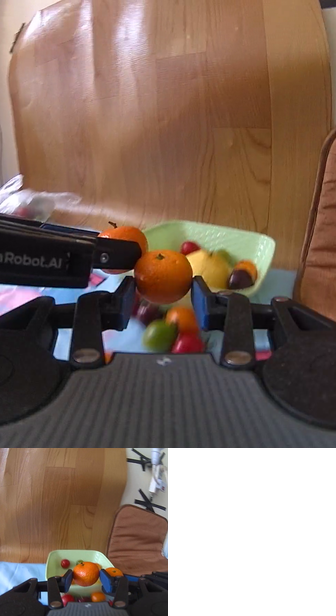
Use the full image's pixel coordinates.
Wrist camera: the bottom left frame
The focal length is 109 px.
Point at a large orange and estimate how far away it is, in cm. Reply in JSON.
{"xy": [86, 573], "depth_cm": 14.1}
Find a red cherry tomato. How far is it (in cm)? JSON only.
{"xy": [65, 563], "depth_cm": 31.8}
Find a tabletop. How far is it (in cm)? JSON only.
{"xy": [5, 573], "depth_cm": 24.2}
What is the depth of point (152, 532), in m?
0.439
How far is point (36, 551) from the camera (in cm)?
35.5
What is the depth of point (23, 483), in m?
0.241
